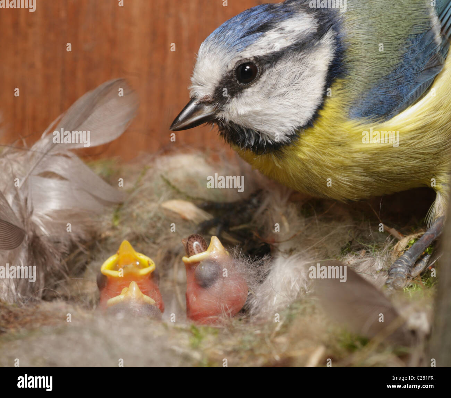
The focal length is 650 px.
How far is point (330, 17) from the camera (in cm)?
14.4
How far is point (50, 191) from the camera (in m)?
0.166
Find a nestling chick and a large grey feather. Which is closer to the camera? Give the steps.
Nestling chick: at (211, 281), depth: about 13.7 cm
Large grey feather: at (361, 307), depth: about 10.9 cm
Depths: 10.9 < 13.7
Closer to the camera: large grey feather
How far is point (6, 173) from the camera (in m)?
0.161
